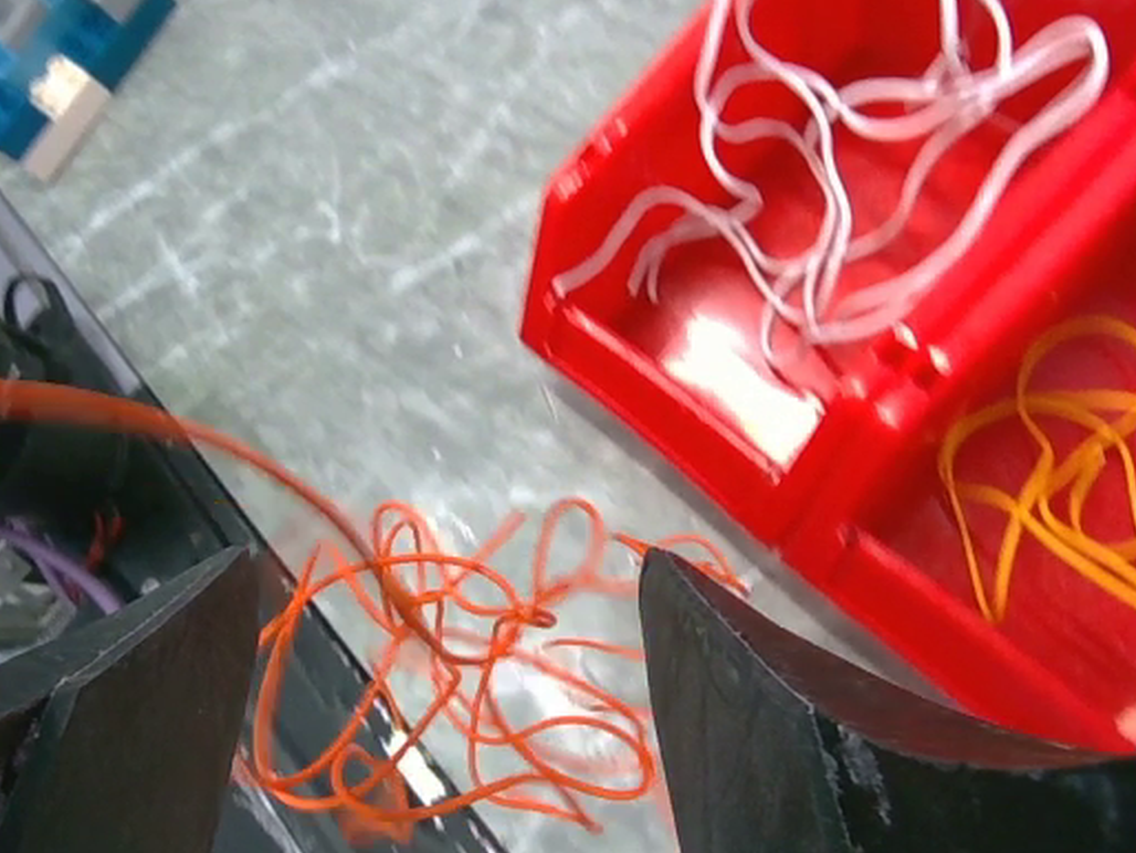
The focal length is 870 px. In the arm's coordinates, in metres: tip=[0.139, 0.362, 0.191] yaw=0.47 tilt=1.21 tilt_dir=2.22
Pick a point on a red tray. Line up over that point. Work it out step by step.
Red tray: at (863, 524)
Where the gripper would land: (677, 652)
Offset right in the image ~ 0.064 m
Offset up in the image ~ 0.033 m
Image right, in the arm's axes = (cos(yaw), sin(yaw)) = (cos(0.47), sin(0.47)) = (0.892, 0.453)
Image up, in the arm's axes = (-sin(yaw), cos(yaw)) = (-0.453, 0.892)
Move = offset right * image right + offset up * image up = 0.064 * (0.892, 0.453) + 0.033 * (-0.453, 0.892) = (0.042, 0.058) m
New position = tip + move = (0.139, 0.362) + (0.042, 0.058) = (0.181, 0.420) m
Length of the move = sqrt(0.042**2 + 0.058**2) = 0.072 m
Already lined up (within 0.02 m)? 0.072 >= 0.02, so no
